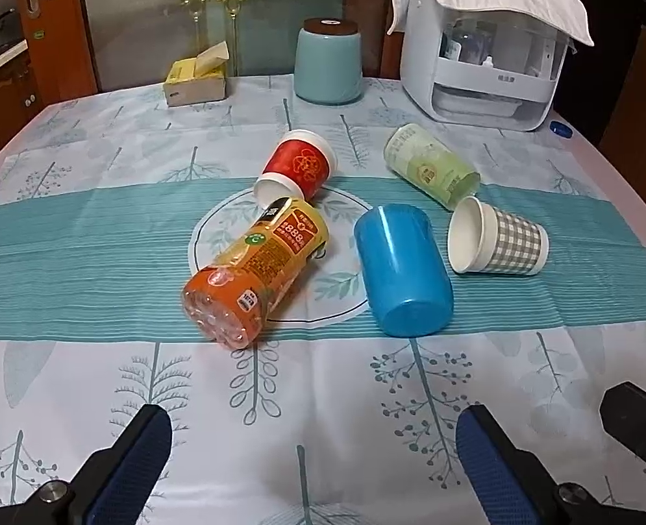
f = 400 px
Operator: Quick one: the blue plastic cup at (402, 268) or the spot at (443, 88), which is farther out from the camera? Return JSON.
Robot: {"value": "spot at (443, 88)"}
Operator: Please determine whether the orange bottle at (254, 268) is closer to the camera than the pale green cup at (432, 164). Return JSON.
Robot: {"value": true}
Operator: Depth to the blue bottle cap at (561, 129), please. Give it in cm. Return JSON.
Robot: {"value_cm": 66.2}
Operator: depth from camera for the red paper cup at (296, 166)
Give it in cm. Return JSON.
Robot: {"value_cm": 38.5}
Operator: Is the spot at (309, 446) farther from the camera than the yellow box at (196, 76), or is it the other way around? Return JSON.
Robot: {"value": "yellow box at (196, 76)"}
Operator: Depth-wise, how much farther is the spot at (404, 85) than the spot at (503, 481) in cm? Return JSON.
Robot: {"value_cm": 58.4}
